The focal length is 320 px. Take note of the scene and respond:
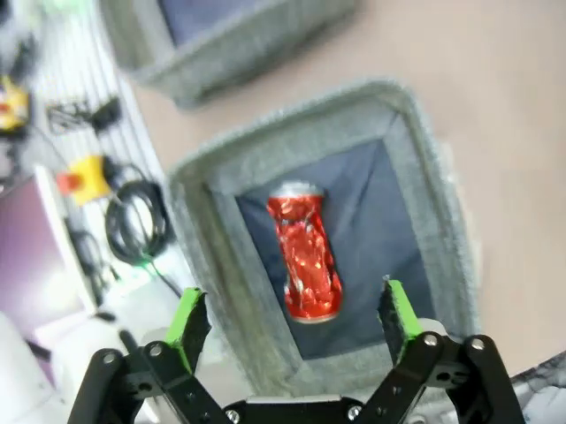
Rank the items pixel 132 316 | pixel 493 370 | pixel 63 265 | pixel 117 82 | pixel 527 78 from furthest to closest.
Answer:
1. pixel 63 265
2. pixel 117 82
3. pixel 132 316
4. pixel 527 78
5. pixel 493 370

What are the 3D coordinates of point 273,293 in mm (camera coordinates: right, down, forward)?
(-11, 83, 347)

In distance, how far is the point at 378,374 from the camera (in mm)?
304

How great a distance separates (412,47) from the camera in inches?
10.45

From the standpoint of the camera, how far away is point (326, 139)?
0.29 metres

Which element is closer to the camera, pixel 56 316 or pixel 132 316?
pixel 132 316

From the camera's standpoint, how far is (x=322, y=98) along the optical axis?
21.7cm

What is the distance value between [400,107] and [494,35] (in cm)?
14.7

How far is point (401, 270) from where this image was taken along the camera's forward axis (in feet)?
0.99

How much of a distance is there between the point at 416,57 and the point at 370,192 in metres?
0.14

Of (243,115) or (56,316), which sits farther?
(56,316)

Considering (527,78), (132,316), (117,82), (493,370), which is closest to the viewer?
(493,370)

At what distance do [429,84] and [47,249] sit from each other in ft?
2.42

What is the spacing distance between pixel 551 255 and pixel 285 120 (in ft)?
1.01

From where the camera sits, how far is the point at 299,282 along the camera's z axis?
11.53 inches

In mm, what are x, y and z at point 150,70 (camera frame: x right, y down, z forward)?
(-103, -114, 218)

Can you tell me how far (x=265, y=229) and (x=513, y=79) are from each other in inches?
11.94

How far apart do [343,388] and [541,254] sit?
0.847ft

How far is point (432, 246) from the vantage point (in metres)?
0.28

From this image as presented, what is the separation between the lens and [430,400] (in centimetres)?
24.4

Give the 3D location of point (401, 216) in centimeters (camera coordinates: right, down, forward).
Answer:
(11.1, -0.1, 29.3)

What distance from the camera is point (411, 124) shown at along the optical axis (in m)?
0.24
